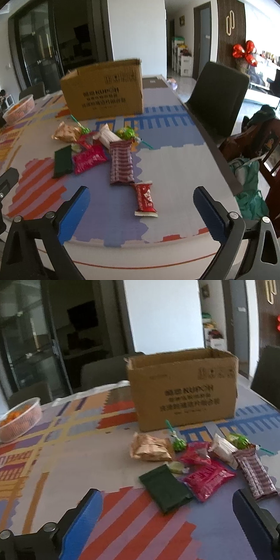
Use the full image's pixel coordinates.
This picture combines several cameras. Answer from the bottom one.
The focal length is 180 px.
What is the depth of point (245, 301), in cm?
232.6
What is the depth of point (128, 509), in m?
0.251
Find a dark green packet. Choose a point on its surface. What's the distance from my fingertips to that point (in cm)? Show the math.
Where the fingertips would meet: at (166, 488), depth ≈ 13.1 cm
Dark green packet: at (166, 491), depth ≈ 26.0 cm
Forward = object depth - fingertip depth = 26.0 - 13.1 = 12.9 cm
Right of the fingertips ≈ 0.0 cm
Down from the fingertips ≈ 4.0 cm
Straight-line distance = sqrt(forward^2 + right^2 + down^2) = sqrt(12.9^2 + 0.0^2 + 4.0^2) = 13.5 cm
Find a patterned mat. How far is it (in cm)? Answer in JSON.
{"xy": [125, 535], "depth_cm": 21.6}
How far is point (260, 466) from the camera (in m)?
0.261
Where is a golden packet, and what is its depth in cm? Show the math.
Pixel: (150, 447)
Edge pixels: (130, 446), (172, 450)
Span in pixels = sqrt((172 - 130)^2 + (450 - 446)^2) = 42 px
True span ≈ 7.8 cm
Depth = focal length * true span / span in pixels = 180 * 7.8 / 42 = 33.4 cm
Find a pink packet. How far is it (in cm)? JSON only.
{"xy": [210, 478], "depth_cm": 26.0}
